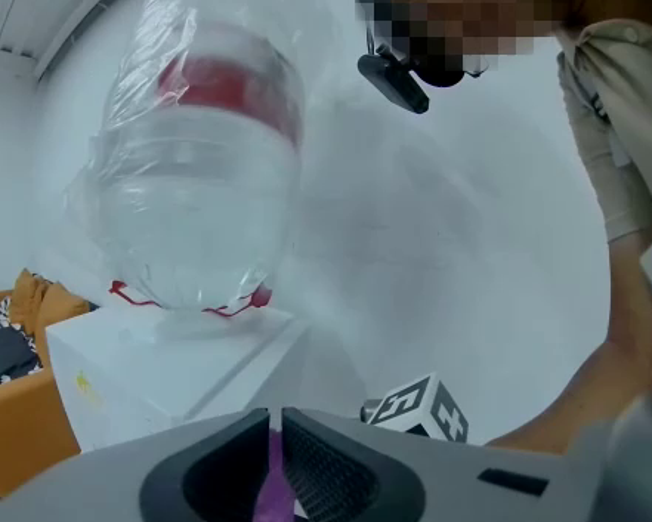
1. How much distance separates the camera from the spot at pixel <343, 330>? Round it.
44 cm
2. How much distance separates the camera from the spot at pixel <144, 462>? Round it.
4 cm
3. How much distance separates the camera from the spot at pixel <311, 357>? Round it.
46 cm
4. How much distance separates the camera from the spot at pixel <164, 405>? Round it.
10 cm
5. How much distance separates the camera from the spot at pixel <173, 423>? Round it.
10 cm
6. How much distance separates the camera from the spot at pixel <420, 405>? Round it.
14 cm
